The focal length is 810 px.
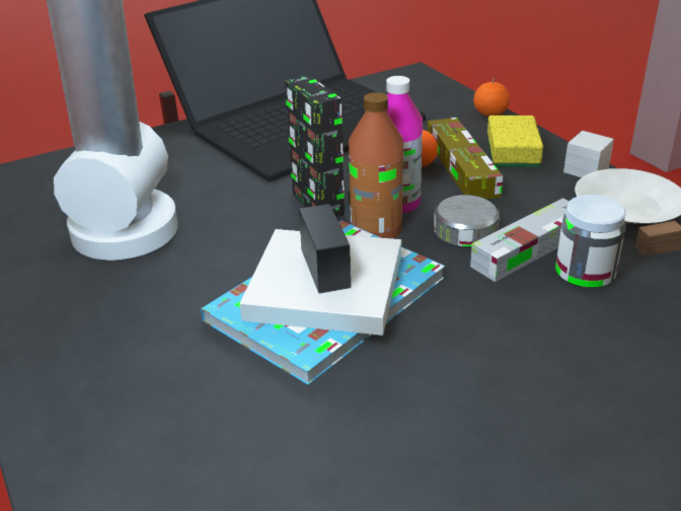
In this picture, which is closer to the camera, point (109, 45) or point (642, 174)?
point (109, 45)

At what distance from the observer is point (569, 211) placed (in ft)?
3.098

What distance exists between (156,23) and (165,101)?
1.231 metres

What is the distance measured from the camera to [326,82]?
1492mm

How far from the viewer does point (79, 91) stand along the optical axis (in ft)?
3.114

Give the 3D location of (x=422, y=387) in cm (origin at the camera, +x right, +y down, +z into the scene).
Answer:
(8.5, 13.8, 84.0)

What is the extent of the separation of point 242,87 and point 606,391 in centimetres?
84.5

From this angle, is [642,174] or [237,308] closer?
[237,308]

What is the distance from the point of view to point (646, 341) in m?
0.891

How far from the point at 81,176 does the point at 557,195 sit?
65.3 cm

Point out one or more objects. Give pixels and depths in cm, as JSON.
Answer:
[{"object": "plate", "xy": [636, 194], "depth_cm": 114.8}, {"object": "block", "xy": [588, 154], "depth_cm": 117.4}, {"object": "bottle", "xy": [376, 170], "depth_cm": 101.0}, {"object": "box", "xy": [519, 242], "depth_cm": 99.4}]

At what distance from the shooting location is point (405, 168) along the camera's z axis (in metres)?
1.091

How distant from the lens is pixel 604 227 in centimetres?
92.2

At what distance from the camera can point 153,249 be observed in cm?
106.1

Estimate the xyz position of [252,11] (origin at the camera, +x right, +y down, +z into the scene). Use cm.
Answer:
(-15.5, -43.1, 142.9)

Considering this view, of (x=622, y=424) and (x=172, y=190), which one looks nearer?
(x=622, y=424)

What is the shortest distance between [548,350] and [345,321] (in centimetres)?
22.6

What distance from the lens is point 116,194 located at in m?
1.001
